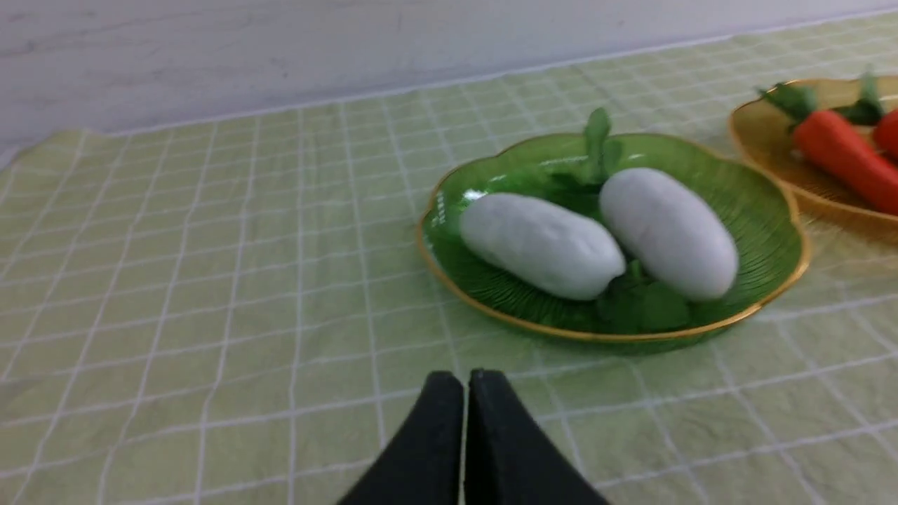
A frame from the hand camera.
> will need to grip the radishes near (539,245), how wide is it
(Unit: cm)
5.3 centimeters
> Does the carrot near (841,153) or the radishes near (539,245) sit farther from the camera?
the carrot
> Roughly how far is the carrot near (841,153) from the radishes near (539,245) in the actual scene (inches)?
10.4 inches
